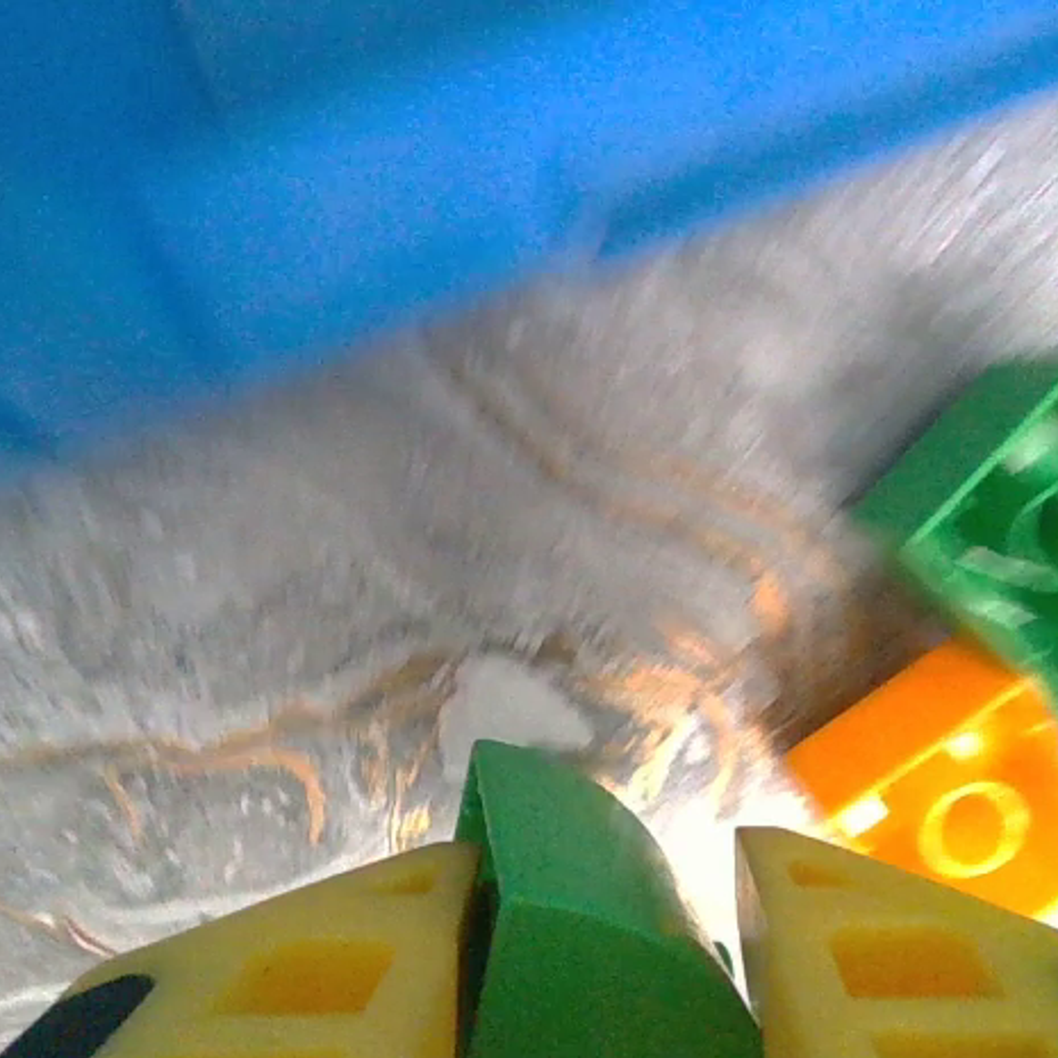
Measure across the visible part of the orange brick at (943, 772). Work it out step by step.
True span ≈ 3.6 cm
Opposite edges: (883, 685), (1041, 913)
Apparent span = √((1041 − 883)² + (913 − 685)²) = 277 px
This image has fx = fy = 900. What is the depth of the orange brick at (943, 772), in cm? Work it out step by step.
Depth = focal length × true span ÷ apparent span = 900 × 3.6 ÷ 277 = 11.7 cm
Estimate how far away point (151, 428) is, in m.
0.115
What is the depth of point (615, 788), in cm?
13.2
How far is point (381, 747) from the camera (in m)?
0.126
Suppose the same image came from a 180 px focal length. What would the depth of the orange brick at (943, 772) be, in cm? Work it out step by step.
Depth = focal length × true span ÷ apparent span = 180 × 3.6 ÷ 277 = 2.3 cm
